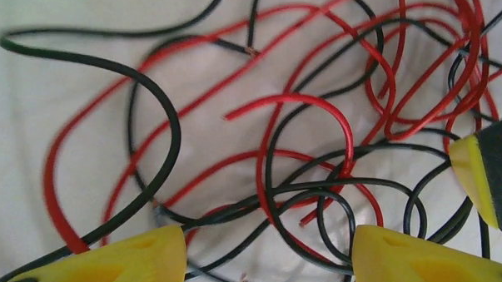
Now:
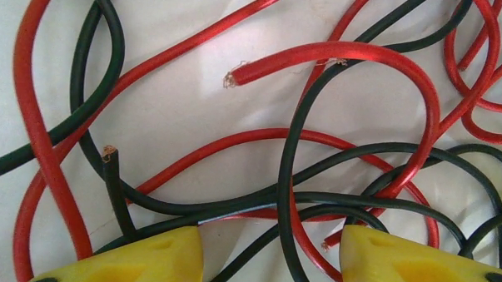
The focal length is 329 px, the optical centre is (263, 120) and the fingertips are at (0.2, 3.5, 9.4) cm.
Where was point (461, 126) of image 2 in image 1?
[383, 133]
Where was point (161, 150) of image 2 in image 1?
[181, 172]
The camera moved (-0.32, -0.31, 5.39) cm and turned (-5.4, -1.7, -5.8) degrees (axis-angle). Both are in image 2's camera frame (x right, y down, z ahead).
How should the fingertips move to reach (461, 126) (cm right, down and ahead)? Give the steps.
Match in image 1: (383, 133)
Lens distortion: small
With the camera's turn undone = (383, 133) rotated by (5.4, 1.7, 5.8) degrees = (394, 115)
Parallax in x = 394 - 461 = -67 px
Pixels from centre = 394 - 263 = 131 px
Depth = (focal length * move right - pixels from centre * move ahead) / parallax = (329 * (-0.32) - 131 * 5.39) / (-67) = (-105.28 - 706.09) / (-67) = -811.37 / (-67) = 12.1 cm
Right of the camera = (x - centre x) * depth / focal length = (461 - 263) * 12.1 / 329 = 7.3 cm
Down from the camera = (y - centre y) * depth / focal length = (126 - 120) * 12.1 / 329 = 0.2 cm
Offset = (right, down, depth) - fingertips = (7.3, 0.2, 12.1) - (0.2, 3.5, 9.4) = (7.1, -3.3, 2.7) cm
Between the fingers? no
